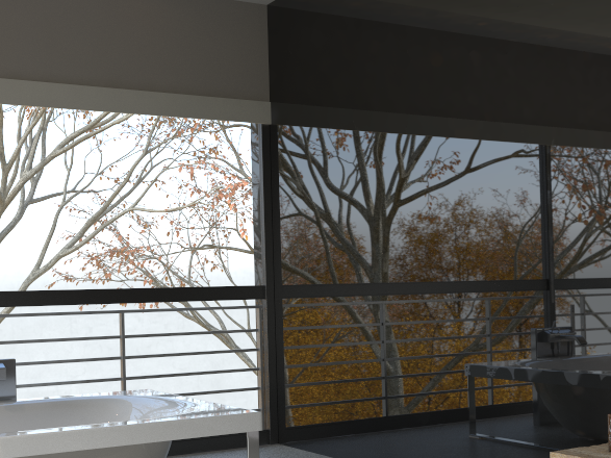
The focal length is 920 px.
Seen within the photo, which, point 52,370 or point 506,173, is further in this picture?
point 52,370

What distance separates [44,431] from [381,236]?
2.37m

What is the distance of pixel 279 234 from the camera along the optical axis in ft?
20.4

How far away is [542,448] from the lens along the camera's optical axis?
4.20 m

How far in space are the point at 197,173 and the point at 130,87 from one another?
2.47 meters

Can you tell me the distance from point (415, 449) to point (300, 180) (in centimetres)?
194

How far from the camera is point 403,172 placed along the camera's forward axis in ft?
16.7

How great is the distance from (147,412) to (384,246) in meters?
1.62

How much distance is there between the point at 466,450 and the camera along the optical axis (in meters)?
4.63

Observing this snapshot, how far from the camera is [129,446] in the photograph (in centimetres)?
391

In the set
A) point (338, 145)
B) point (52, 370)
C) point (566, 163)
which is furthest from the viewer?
point (52, 370)

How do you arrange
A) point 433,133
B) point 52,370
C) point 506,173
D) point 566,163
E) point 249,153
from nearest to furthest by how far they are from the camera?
point 566,163 → point 506,173 → point 433,133 → point 52,370 → point 249,153

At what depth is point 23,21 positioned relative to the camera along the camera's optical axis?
5504 mm

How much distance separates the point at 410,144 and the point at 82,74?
209cm

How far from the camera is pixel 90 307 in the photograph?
7148 millimetres

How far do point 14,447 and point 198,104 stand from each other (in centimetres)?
312

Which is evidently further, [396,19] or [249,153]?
[249,153]

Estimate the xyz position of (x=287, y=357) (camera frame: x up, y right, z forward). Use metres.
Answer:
(-0.86, -0.12, 6.12)

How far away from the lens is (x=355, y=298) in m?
5.47

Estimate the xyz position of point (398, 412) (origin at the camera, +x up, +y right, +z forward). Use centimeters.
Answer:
(-102, 51, 510)

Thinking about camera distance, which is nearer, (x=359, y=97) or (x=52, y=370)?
(x=359, y=97)

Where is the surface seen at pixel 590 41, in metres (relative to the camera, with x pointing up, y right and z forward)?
(0.79, 1.20, 4.04)

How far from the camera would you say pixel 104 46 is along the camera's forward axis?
5762 mm
